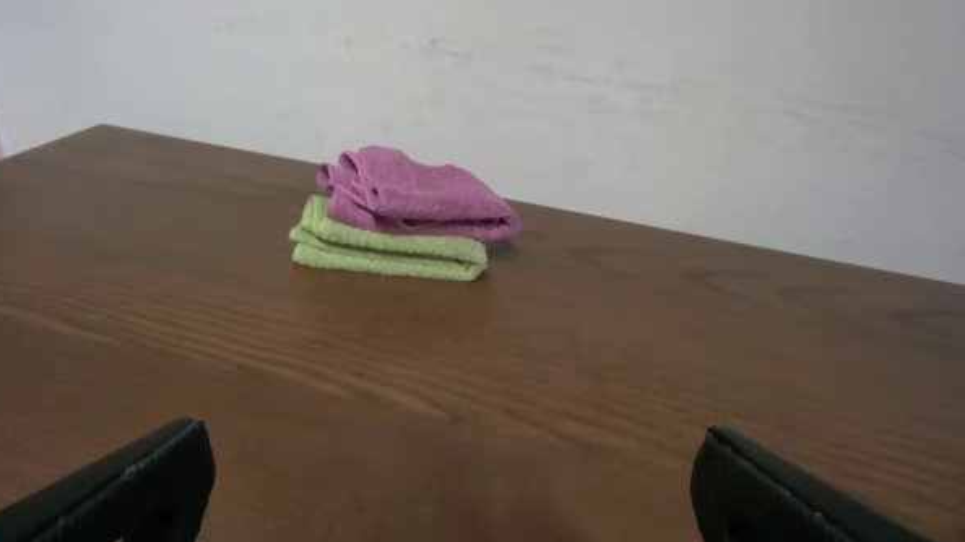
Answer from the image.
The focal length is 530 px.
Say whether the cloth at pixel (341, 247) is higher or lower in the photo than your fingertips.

The cloth at pixel (341, 247) is higher in the photo.

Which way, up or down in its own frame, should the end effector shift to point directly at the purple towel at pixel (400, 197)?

You'd move down.

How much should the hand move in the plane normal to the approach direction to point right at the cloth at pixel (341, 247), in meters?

The gripper should go 0.089 meters to the left and 0.108 meters down.

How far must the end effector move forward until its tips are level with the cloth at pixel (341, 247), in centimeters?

Around 32.8 centimeters to go.

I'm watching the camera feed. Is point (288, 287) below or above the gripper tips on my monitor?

Point (288, 287) appears above the gripper tips in the 2D image.

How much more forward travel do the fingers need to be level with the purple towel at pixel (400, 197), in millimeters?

Approx. 330 millimeters.

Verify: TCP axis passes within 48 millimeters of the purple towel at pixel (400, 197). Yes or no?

no

